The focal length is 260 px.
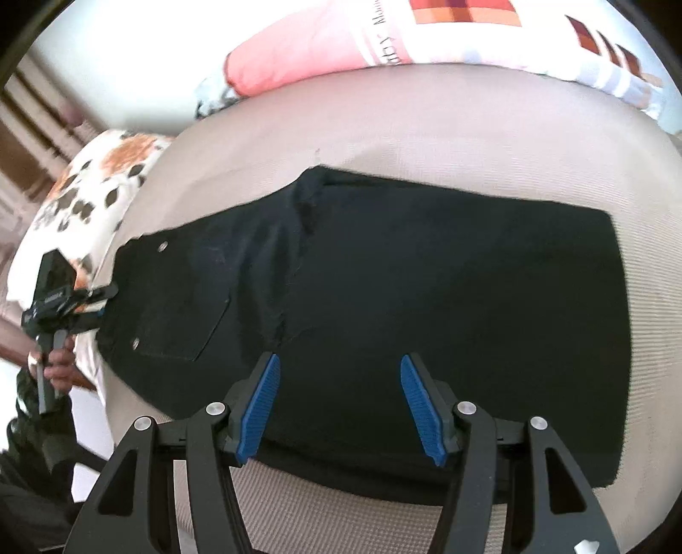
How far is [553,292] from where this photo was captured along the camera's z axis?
129mm

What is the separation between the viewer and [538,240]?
14.4 cm

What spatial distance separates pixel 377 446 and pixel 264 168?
11.89 inches

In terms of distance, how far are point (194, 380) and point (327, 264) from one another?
0.487 feet

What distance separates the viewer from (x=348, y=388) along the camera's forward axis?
0.153 metres

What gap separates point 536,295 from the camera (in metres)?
0.133

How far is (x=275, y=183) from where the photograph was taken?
0.264 metres

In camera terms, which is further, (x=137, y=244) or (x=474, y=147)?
(x=137, y=244)

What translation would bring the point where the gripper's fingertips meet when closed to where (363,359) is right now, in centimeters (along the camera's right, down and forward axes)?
(1.3, 0.6, 2.8)

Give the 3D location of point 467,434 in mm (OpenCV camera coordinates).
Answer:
(38, 43, 63)

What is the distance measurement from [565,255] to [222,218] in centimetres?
30.9

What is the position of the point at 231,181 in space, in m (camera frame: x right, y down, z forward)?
(-0.139, -0.139, 0.300)

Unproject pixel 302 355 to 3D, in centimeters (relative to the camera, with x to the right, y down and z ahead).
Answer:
(-2.5, 4.4, 17.1)

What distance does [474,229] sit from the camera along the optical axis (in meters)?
0.164

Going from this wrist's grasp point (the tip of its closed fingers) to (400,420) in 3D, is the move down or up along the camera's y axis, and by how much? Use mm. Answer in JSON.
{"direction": "down", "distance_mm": 38}

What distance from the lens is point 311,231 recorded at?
20.8 cm

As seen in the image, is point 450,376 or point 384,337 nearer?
point 450,376

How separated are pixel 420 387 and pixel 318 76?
1.726 feet

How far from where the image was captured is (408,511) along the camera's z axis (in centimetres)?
11.0

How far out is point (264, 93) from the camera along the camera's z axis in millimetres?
422

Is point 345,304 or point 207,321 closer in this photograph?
point 345,304

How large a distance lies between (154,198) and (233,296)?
1.205 feet

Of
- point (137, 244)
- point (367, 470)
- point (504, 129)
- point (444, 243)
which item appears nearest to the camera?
point (367, 470)

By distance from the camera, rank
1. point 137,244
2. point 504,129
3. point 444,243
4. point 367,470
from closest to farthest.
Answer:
point 367,470
point 444,243
point 504,129
point 137,244

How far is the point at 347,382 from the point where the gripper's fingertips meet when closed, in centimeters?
3.2

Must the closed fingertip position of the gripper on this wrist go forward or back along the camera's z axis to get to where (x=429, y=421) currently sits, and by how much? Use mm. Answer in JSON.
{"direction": "back", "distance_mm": 54}

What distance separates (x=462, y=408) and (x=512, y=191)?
0.609 feet
